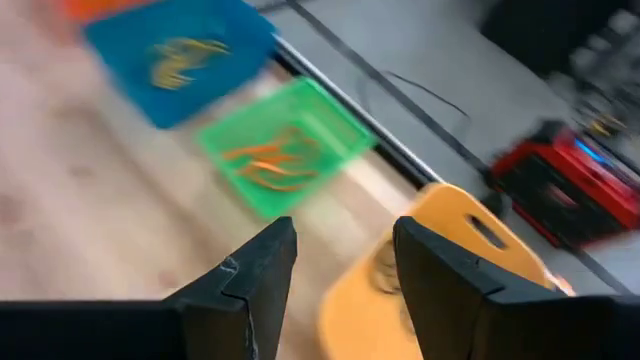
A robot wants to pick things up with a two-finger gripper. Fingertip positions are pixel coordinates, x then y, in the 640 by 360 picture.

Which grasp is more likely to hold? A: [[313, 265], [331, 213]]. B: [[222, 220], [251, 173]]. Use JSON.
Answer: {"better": "B", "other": "misses"}

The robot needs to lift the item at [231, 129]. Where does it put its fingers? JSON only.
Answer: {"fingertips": [[251, 229], [263, 200]]}

